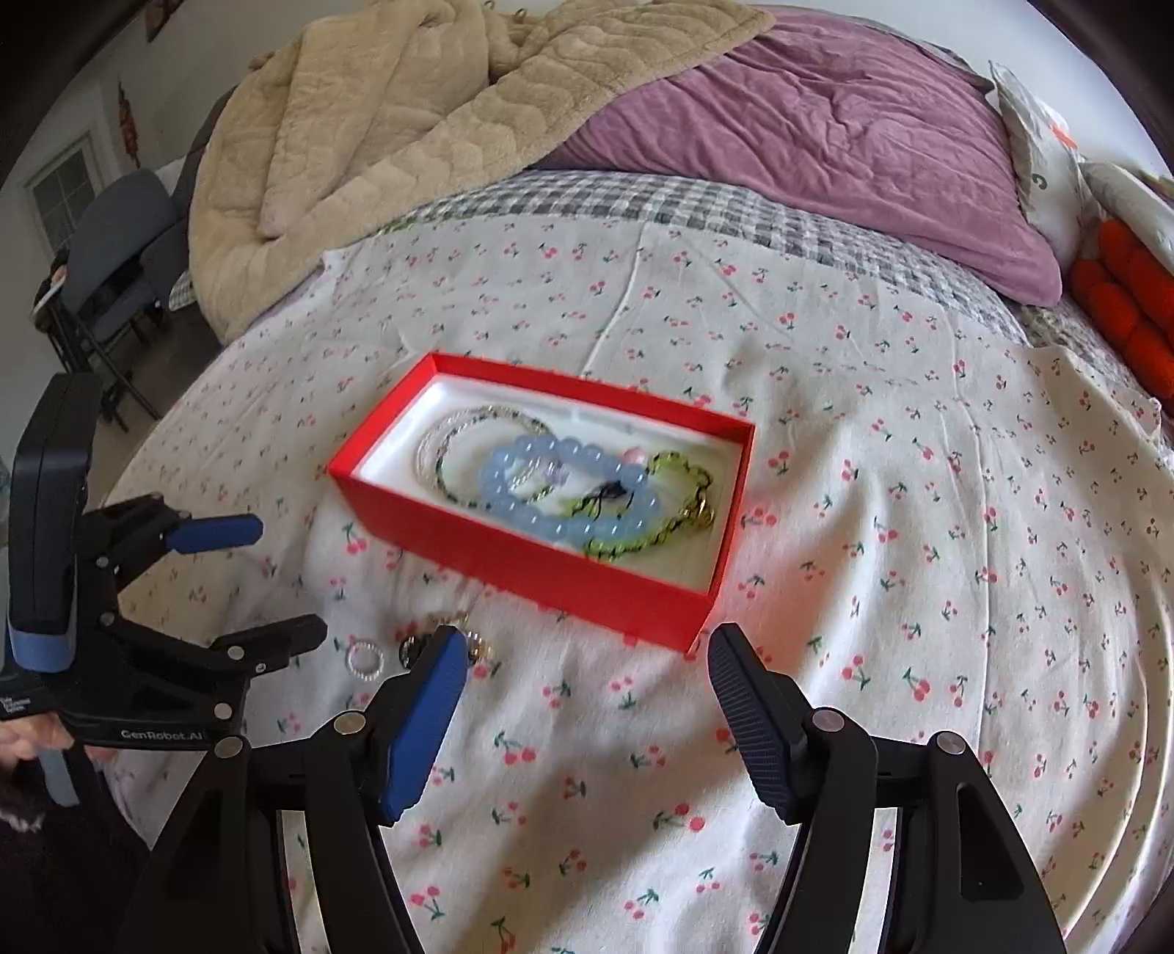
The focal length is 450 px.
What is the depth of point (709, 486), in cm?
18.8
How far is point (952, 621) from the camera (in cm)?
17.5
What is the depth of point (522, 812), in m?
0.154
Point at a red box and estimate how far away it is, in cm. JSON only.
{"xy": [646, 607], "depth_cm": 16.5}
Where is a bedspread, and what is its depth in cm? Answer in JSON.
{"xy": [952, 551], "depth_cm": 19.5}
